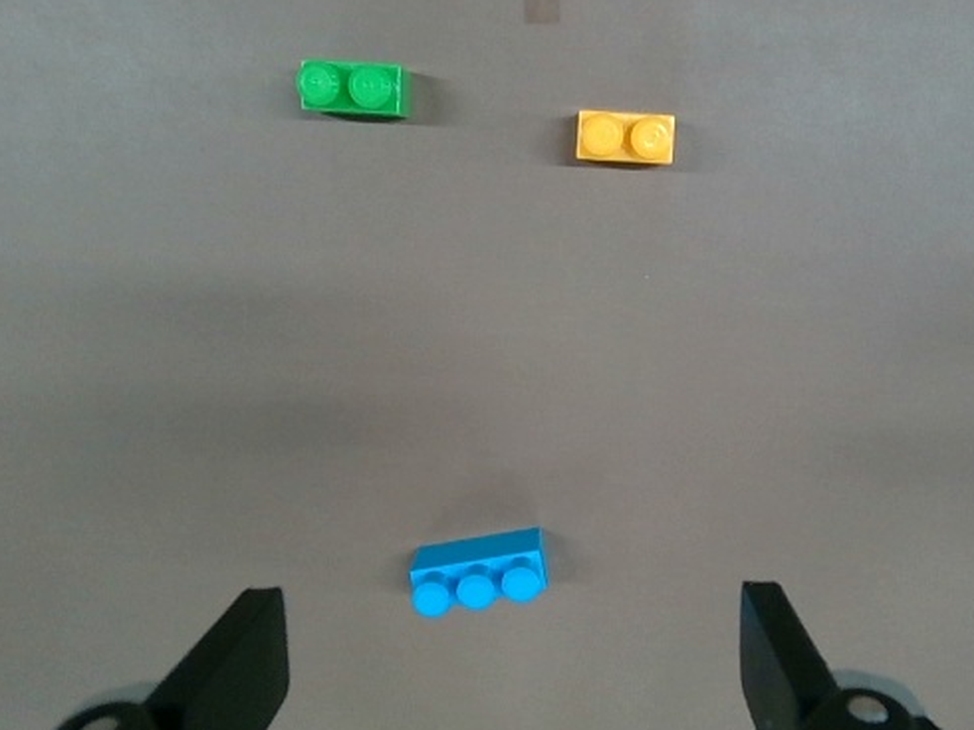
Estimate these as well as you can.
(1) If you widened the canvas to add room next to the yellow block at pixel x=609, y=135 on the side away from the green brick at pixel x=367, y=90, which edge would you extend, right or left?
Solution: right
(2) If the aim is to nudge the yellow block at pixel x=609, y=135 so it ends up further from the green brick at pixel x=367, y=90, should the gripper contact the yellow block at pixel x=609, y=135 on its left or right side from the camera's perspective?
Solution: left
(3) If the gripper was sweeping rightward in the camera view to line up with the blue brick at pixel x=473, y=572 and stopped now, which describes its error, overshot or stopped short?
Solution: overshot
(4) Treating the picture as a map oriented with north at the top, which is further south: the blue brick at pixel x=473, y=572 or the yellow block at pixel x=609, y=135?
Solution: the blue brick
